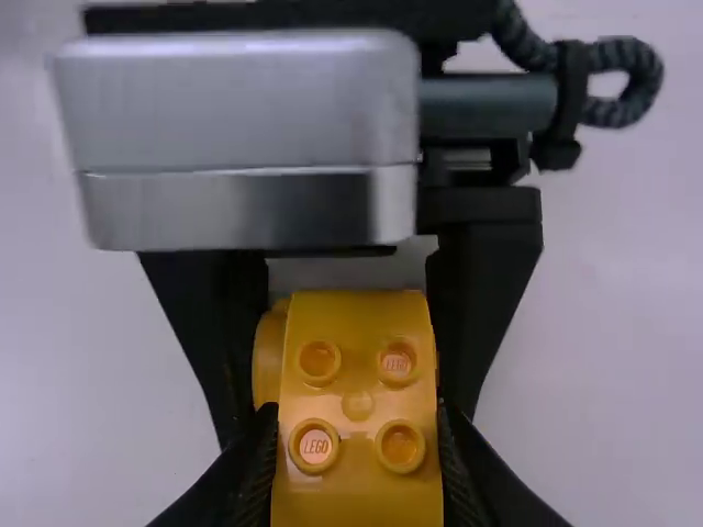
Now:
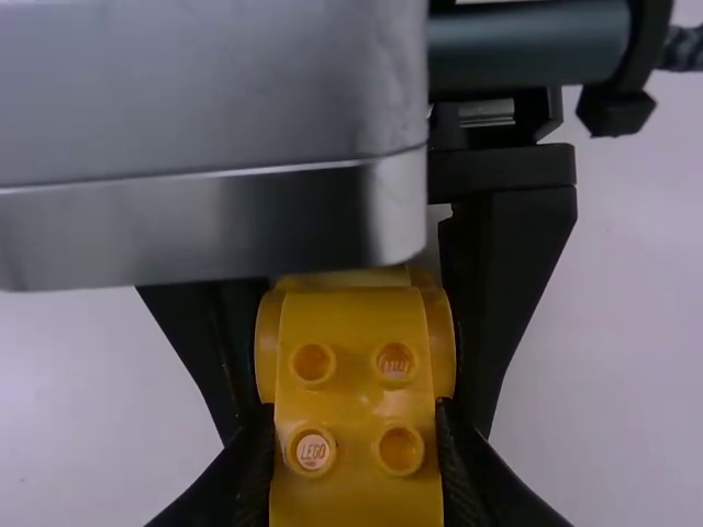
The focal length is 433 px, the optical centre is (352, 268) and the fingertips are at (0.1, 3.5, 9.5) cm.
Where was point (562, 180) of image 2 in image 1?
[530, 216]
